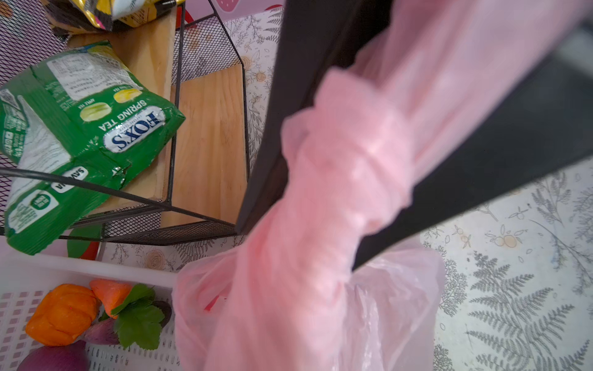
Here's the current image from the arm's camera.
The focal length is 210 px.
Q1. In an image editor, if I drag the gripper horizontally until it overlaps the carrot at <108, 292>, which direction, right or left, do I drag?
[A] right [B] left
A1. B

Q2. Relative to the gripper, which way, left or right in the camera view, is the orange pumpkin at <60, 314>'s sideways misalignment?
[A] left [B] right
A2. A

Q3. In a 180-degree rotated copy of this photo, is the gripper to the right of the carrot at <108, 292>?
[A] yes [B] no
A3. B

